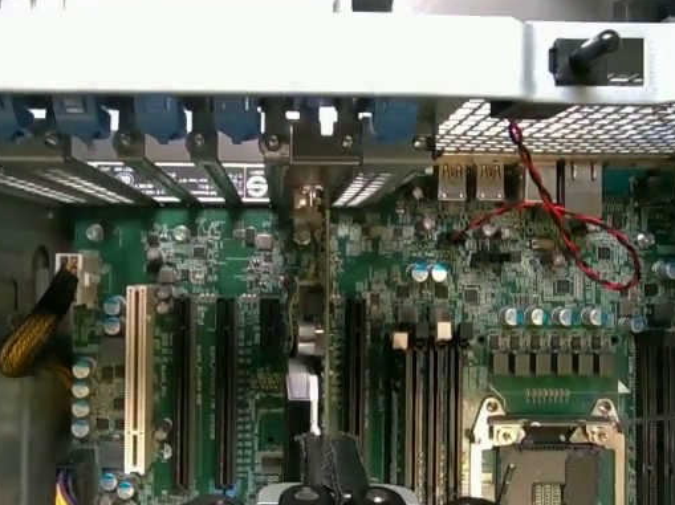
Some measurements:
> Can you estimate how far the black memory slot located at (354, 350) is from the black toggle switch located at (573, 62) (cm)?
The distance is about 16.9 cm.
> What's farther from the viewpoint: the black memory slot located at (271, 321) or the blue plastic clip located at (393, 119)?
It would be the black memory slot.
